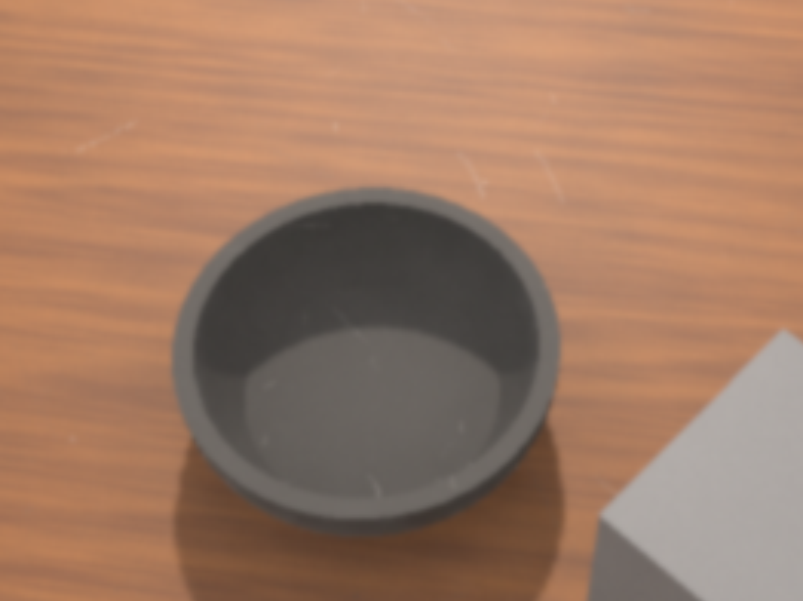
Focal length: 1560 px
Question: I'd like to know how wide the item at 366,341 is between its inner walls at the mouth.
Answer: 0.066m.

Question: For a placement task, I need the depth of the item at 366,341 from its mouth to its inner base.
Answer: 0.019m.

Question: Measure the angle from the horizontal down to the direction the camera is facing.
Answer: 56°.

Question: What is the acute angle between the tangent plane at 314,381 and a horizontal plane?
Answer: 0°.

